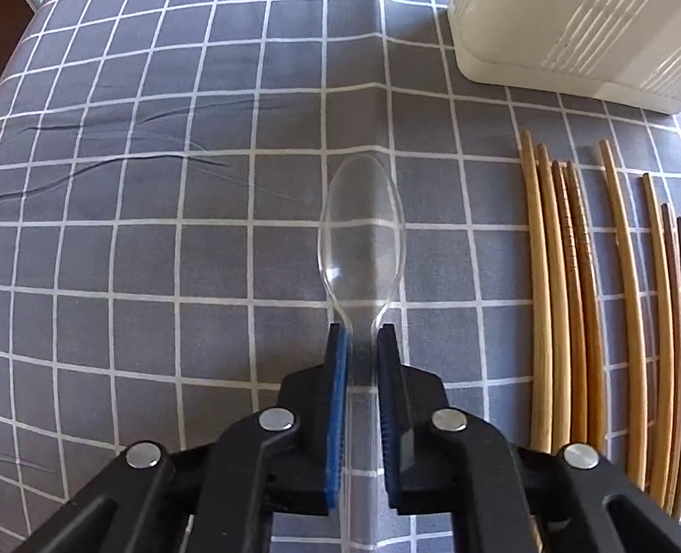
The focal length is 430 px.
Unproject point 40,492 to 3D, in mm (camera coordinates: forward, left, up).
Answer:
(121, 119, -89)

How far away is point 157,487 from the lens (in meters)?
0.06

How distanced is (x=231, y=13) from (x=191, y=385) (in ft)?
0.51

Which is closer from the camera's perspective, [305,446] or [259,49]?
[305,446]

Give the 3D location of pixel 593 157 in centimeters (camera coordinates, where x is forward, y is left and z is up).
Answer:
(15.1, -10.7, 4.8)

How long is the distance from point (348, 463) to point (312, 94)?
0.437 feet

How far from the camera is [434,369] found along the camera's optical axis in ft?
0.44

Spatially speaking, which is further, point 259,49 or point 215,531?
point 259,49

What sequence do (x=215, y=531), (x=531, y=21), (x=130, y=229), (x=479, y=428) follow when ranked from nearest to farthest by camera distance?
(x=215, y=531)
(x=479, y=428)
(x=531, y=21)
(x=130, y=229)

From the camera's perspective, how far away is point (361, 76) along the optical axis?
0.15m

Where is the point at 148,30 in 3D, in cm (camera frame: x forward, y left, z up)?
(15.8, 9.1, 11.1)

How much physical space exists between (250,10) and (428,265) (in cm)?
13.6

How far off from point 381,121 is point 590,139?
0.304 feet

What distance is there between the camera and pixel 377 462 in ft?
0.42

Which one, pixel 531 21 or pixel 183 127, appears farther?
pixel 183 127

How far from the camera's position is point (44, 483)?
4.79 inches

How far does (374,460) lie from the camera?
128 mm

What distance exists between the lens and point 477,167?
0.15 m

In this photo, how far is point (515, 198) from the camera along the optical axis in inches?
5.78

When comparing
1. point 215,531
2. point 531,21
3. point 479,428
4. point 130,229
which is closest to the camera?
point 215,531

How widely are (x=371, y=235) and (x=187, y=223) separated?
65mm

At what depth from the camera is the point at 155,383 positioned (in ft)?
0.43

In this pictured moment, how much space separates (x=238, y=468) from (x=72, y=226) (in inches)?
4.86
